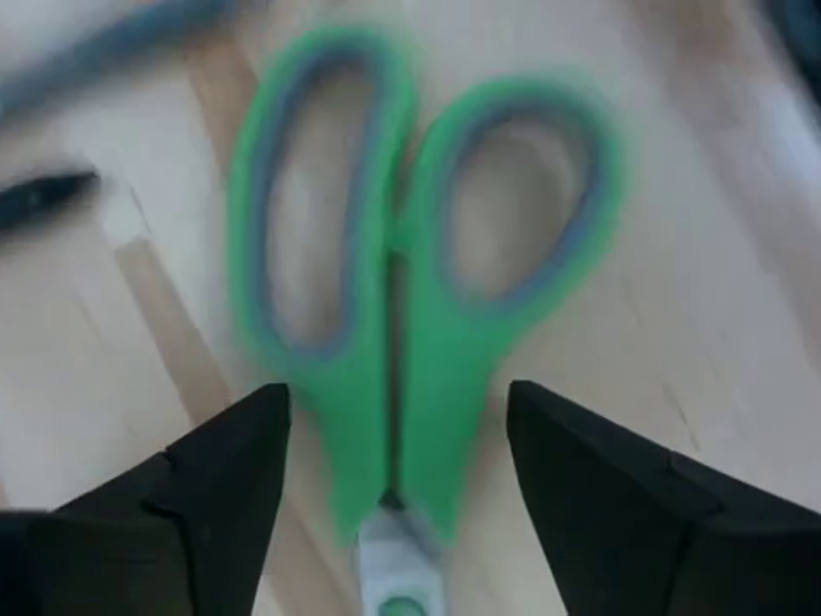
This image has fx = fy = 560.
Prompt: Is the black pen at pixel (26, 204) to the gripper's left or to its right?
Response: Left!

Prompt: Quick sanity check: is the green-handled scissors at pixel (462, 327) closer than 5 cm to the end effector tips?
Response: yes

